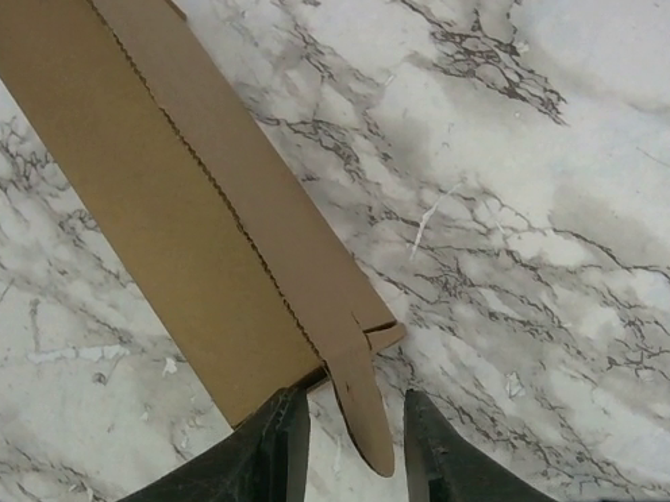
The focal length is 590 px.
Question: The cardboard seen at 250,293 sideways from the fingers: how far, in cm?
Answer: Left: 3.1 cm

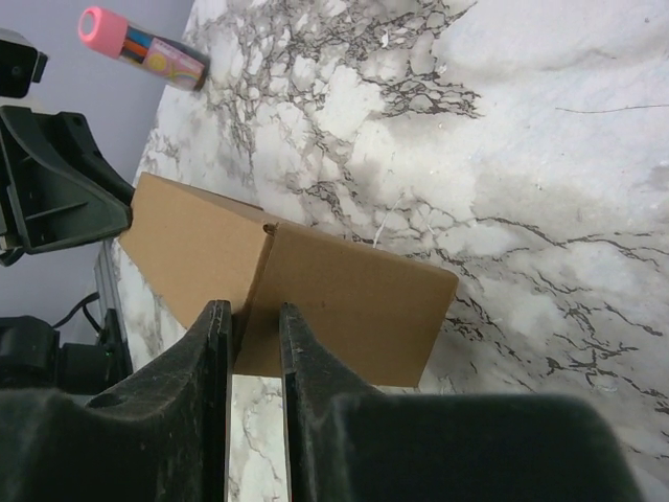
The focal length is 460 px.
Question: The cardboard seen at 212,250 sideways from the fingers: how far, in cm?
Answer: Left: 1.9 cm

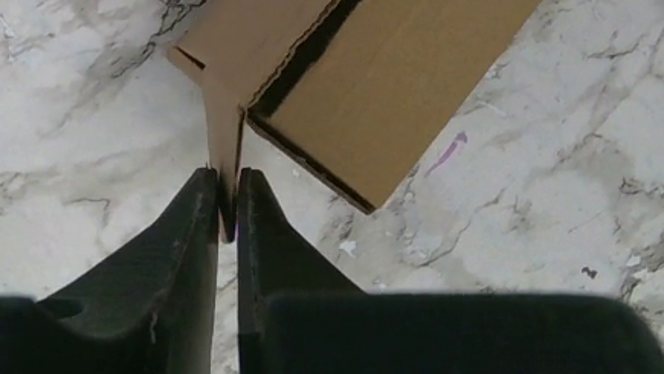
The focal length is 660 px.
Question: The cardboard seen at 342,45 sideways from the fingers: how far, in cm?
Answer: Right: 2.8 cm

